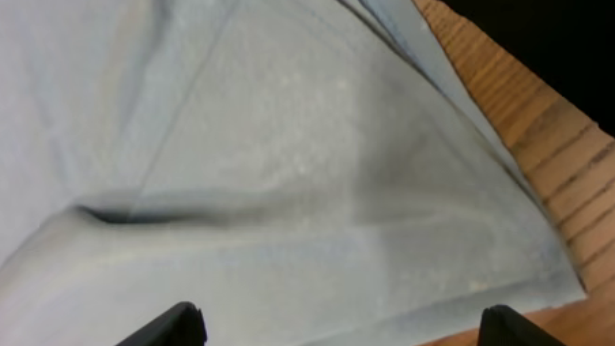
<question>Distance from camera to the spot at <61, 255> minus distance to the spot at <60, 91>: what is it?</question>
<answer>0.054 m</answer>
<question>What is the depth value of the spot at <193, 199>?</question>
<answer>0.217 m</answer>
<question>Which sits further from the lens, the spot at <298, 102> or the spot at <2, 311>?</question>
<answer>The spot at <2, 311></answer>
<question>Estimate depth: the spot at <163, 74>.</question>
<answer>0.193 m</answer>
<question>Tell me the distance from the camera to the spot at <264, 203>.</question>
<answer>0.204 m</answer>
